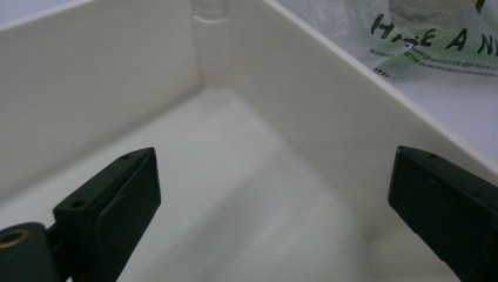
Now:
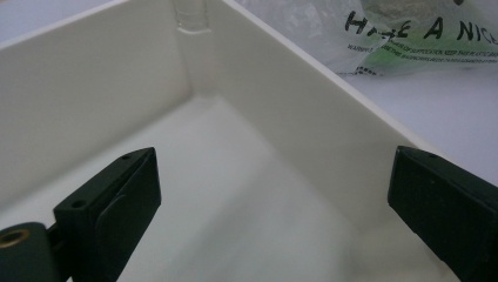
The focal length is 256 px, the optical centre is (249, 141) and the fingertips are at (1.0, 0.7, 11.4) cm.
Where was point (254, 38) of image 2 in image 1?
[277, 28]
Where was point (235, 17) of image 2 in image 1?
[258, 5]
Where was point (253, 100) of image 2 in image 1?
[268, 93]
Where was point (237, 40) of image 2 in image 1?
[258, 30]
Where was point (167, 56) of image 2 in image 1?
[179, 47]
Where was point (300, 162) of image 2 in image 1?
[310, 156]
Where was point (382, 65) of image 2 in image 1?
[397, 69]
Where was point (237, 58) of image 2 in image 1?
[256, 49]
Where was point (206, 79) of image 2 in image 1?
[218, 71]
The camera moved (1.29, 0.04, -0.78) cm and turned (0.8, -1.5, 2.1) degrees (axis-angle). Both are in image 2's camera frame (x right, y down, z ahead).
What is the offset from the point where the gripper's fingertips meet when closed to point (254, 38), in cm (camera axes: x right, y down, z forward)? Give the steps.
Same point in image 1: (277, 28)
Lens distortion: small
Corrected for the turn = (277, 28) rotated by (-0.8, 1.5, -2.1) degrees = (280, 31)
Shift in x = 280 - 254 = 26 px
Pixels from centre = 280 - 249 = 31 px
Depth = (focal length · move right - pixels from centre · move ahead) / shift = (256 · 1.29 - 31 · (-0.78)) / 26 = (330.24 - (-24.18)) / 26 = 354.42 / 26 = 13.6 cm
Right of the camera = (x - centre x) · depth / focal length = (254 - 249) · 13.6 / 256 = 0.3 cm
Down from the camera = (y - centre y) · depth / focal length = (38 - 141) · 13.6 / 256 = -5.5 cm
Offset = (right, down, depth) - fingertips = (0.3, -5.5, 13.6) - (1.0, 0.7, 11.4) = (-0.7, -6.2, 2.2) cm
Between the fingers? no
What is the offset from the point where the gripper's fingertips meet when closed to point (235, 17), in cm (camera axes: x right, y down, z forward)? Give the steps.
Same point in image 1: (258, 5)
Lens distortion: small
Corrected for the turn = (258, 5) rotated by (-0.8, 1.5, -2.1) degrees = (260, 9)
Shift in x = 260 - 235 = 25 px
Pixels from centre = 260 - 249 = 11 px
Depth = (focal length · move right - pixels from centre · move ahead) / shift = (256 · 1.29 - 11 · (-0.78)) / 25 = (330.24 - (-8.58)) / 25 = 338.82 / 25 = 13.6 cm
Right of the camera = (x - centre x) · depth / focal length = (235 - 249) · 13.6 / 256 = -0.7 cm
Down from the camera = (y - centre y) · depth / focal length = (17 - 141) · 13.6 / 256 = -6.6 cm
Offset = (right, down, depth) - fingertips = (-0.7, -6.6, 13.6) - (1.0, 0.7, 11.4) = (-1.7, -7.3, 2.2) cm
Between the fingers? no
